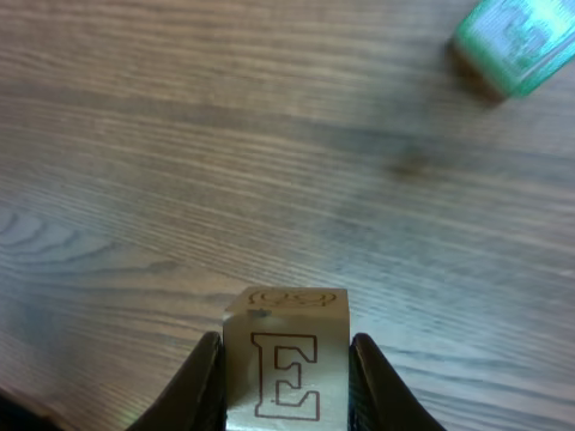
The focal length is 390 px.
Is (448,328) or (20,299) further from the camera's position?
(20,299)

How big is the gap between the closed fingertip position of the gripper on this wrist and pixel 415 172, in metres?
0.100

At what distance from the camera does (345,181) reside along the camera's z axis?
174 millimetres

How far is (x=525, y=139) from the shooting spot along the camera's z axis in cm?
14.2

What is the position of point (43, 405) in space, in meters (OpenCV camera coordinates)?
(-0.220, 0.171, 0.348)

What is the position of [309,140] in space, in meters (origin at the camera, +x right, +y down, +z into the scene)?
(0.010, -0.034, 0.175)

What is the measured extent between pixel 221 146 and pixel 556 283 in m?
0.158

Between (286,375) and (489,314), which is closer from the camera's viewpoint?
(286,375)

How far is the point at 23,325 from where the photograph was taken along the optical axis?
1.049 ft

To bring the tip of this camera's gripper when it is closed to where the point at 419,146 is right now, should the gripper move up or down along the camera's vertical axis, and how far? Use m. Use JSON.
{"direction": "up", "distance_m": 0.062}

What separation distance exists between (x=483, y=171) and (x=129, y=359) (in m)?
0.257

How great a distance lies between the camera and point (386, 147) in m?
0.163

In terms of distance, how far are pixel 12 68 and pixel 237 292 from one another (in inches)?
7.67

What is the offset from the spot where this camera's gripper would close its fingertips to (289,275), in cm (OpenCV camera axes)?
(0.1, -0.3, 10.6)

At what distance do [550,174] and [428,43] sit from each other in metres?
0.066

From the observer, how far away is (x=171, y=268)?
233 millimetres

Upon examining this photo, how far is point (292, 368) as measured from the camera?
88 mm

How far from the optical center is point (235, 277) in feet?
0.707

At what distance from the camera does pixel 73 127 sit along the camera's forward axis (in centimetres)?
23.0

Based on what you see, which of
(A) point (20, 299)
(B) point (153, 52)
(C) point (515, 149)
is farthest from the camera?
(A) point (20, 299)

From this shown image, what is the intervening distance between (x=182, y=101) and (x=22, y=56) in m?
0.117

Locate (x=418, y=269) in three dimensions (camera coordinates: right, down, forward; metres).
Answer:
(0.059, 0.024, 0.173)

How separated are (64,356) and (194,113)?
241 mm

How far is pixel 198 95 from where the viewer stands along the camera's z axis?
0.191 m

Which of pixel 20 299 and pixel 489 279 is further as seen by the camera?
pixel 20 299

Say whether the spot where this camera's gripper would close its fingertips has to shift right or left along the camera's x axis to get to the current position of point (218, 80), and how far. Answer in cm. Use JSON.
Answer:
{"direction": "left", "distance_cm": 3.2}

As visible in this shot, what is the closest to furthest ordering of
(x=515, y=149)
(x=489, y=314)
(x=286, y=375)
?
(x=286, y=375)
(x=515, y=149)
(x=489, y=314)
